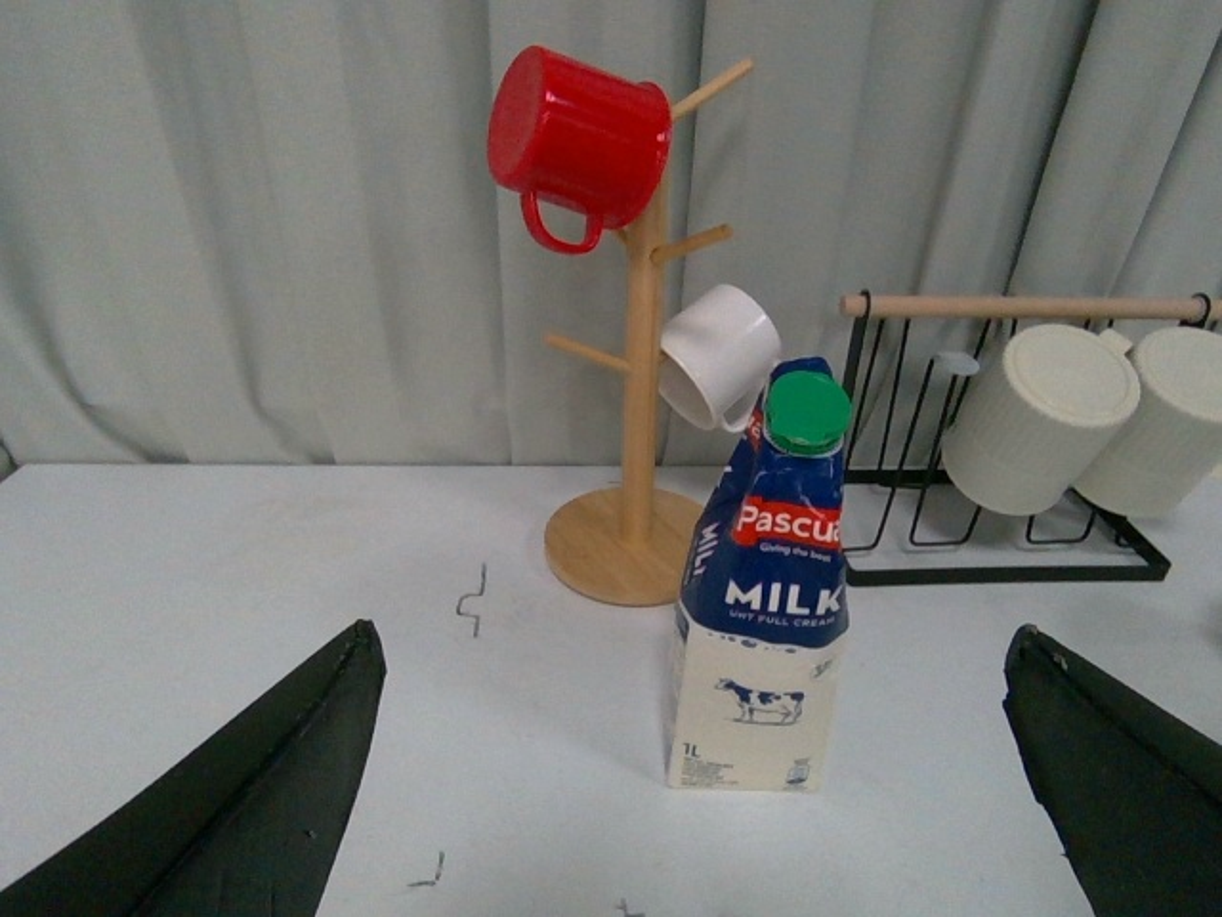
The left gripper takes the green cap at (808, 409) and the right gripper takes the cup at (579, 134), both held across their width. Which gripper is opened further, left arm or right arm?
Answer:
Right arm
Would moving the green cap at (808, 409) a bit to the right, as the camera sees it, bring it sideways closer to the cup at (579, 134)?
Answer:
No
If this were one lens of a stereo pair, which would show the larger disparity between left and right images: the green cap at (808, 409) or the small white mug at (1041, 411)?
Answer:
The green cap
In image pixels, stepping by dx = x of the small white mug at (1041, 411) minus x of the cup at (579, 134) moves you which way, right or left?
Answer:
Right
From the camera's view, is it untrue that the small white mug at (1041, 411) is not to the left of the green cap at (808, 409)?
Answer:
No
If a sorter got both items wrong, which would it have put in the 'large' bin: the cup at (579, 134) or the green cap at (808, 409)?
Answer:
The green cap
